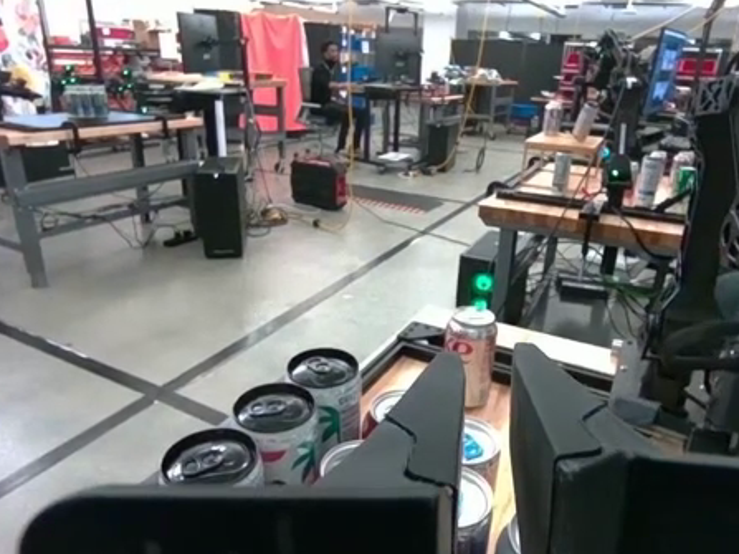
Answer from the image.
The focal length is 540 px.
Q1. I'd like to know the distance between point (683,389) and point (219,432).
1) 0.57m 2) 0.30m
A1. 1

Q2. Along the viewing direction, how far away is point (235,240)?
1) 1.78m 2) 3.73m 3) 2.58m
A2. 2

Q3. If I drew a straight line from point (235,240) to point (576,133), how long would it be?
1) 3.95m 2) 6.46m 3) 2.41m 4) 10.59m
A3. 3

Q4. Out of point (576,133) and point (683,389), which one is the farther away?
1) point (576,133) 2) point (683,389)
A4. 1

Q5. How far back from the lens is point (587,220)?
1) 3.10m 2) 0.47m 3) 1.65m 4) 0.88m
A5. 3

Q6. For this image, determine the depth of point (533,53).
1) 10.82m 2) 7.52m 3) 5.23m
A6. 3

